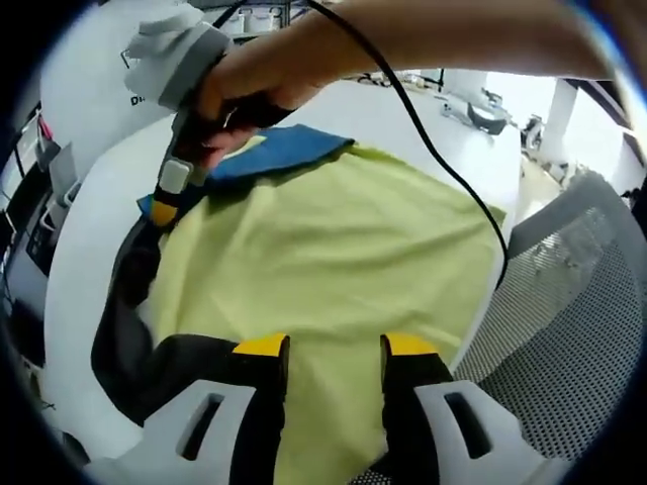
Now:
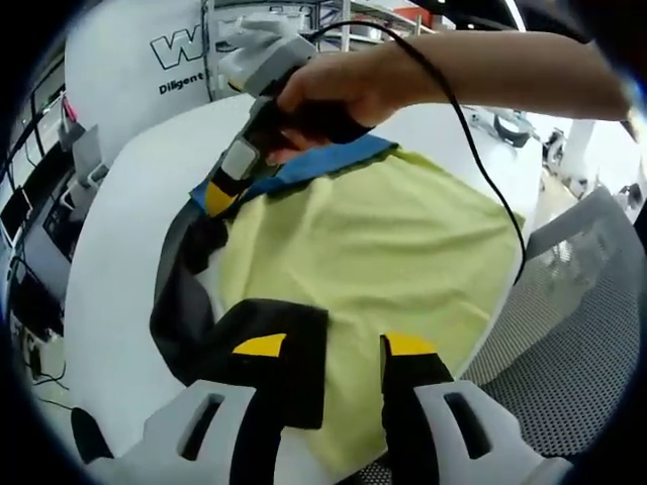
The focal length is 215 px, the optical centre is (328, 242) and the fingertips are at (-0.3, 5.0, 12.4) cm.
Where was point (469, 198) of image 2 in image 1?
[438, 194]
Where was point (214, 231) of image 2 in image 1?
[150, 257]
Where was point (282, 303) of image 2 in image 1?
[210, 340]
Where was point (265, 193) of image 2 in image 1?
[199, 207]
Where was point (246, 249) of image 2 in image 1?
[177, 274]
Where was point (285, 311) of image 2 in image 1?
[211, 349]
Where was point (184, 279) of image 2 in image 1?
[120, 312]
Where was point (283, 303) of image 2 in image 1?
[211, 340]
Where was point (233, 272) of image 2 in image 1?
[163, 301]
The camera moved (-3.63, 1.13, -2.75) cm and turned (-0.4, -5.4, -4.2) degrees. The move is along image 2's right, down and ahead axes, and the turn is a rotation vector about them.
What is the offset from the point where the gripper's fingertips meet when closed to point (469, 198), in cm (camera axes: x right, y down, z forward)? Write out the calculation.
Same point in image 1: (438, 194)
Lens distortion: too large to triangulate
Depth by eye ≈ 25.7 cm
Right of the camera ≈ 20.3 cm
Down from the camera ≈ -6.3 cm
From the fingertips = (right, down, depth) - fingertips = (20.3, -6.3, 25.7) - (-0.3, 5.0, 12.4) = (20.6, -11.3, 13.3) cm
Between the fingers? no
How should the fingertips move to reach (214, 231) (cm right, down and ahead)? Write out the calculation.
Same point in image 1: (150, 257)
Lens distortion: too large to triangulate
Depth by eye ≈ 18.5 cm
Right of the camera ≈ -10.9 cm
Down from the camera ≈ -1.0 cm
From the fingertips = (right, down, depth) - fingertips = (-10.9, -1.0, 18.5) - (-0.3, 5.0, 12.4) = (-10.6, -6.0, 6.1) cm
Between the fingers? no
